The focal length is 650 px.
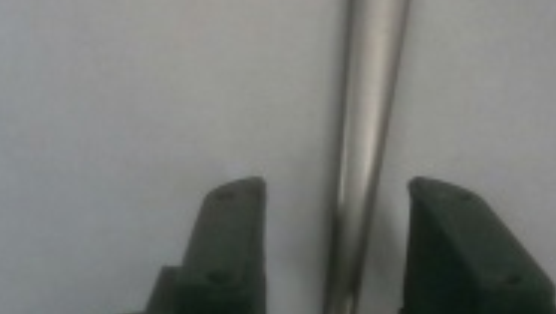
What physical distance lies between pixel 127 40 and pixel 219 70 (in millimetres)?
19

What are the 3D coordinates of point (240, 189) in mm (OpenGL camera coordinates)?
(-6, -6, -112)

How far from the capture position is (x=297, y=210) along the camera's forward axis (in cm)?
12.5

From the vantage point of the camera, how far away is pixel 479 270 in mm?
74

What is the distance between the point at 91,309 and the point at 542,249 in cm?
8.8

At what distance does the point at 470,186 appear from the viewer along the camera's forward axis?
124 millimetres

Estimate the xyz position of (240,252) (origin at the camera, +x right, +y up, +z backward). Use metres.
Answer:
(-0.005, -0.012, -0.080)

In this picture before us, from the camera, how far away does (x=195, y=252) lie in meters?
0.080

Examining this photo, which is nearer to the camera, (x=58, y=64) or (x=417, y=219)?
(x=417, y=219)

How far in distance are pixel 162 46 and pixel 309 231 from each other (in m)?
0.045

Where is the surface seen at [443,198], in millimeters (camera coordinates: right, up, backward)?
(23, -6, -92)

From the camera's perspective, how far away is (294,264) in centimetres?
12.4

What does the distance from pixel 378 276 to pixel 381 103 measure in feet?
0.108

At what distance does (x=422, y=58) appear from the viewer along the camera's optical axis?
4.91 inches

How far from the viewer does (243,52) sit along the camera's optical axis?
0.125 m

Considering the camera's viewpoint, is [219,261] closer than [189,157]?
Yes

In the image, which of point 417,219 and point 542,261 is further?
point 542,261

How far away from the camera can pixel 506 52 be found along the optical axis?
0.124 meters

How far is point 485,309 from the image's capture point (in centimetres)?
7.0

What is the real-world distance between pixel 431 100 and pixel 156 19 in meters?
0.055
